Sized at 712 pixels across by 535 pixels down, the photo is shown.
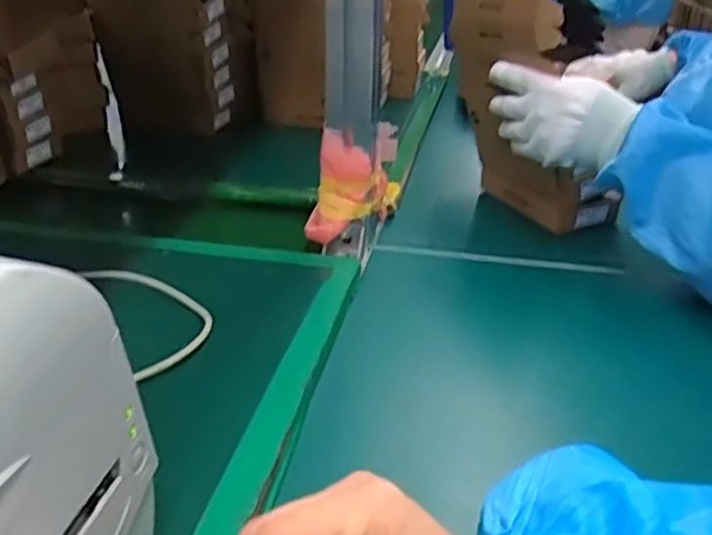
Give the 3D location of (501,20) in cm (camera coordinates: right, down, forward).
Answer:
(12.7, -21.5, 62.3)

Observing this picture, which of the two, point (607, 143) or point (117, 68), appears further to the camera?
point (117, 68)

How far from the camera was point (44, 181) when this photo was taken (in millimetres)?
764

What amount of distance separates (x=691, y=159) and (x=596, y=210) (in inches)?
6.38

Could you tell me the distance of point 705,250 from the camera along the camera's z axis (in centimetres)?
53.1

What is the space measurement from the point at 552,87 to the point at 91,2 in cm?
52.5

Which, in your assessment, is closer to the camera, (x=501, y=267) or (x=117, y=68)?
(x=501, y=267)

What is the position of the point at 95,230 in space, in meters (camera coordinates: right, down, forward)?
(-0.240, -0.034, 0.662)

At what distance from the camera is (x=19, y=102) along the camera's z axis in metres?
0.713

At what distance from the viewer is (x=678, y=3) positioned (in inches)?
72.74

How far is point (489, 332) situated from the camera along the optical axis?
27.29 inches

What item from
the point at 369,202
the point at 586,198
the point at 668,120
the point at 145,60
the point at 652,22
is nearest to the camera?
the point at 668,120

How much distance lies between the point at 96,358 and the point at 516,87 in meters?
0.451

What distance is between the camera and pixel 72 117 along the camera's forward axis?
31.79 inches

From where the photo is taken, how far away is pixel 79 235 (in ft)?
2.147

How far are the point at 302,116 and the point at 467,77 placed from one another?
0.258 meters

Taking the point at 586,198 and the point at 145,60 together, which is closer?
the point at 586,198

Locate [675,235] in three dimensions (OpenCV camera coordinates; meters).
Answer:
(0.242, -0.024, 0.544)

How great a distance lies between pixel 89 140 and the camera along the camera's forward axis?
0.840 meters

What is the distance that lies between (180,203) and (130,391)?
1.550 ft

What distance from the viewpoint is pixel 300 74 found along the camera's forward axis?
0.873 m

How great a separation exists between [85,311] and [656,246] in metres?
0.449

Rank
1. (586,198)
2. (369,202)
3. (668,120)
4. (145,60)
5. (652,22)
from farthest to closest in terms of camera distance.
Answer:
1. (652,22)
2. (145,60)
3. (586,198)
4. (369,202)
5. (668,120)
